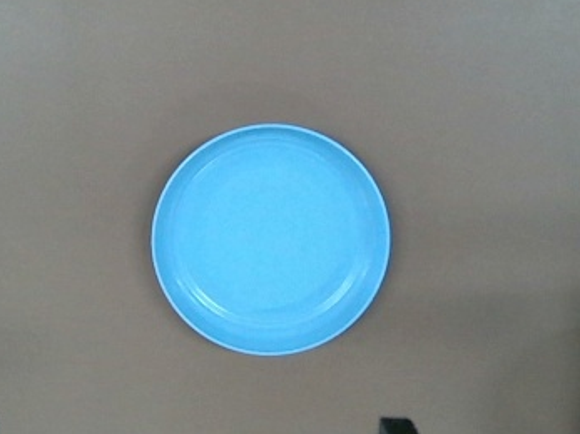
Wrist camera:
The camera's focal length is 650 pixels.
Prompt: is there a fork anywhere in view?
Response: no, no fork visible

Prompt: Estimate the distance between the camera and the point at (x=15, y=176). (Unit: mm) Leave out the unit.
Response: 538

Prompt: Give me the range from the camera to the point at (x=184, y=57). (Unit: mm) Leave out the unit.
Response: 529

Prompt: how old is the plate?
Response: can't tell from the photo

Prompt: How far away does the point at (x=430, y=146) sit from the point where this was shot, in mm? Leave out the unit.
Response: 558

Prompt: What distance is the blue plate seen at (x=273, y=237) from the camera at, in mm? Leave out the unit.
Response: 558

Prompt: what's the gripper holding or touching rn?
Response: It doesn't appear to be holding or touching anything.

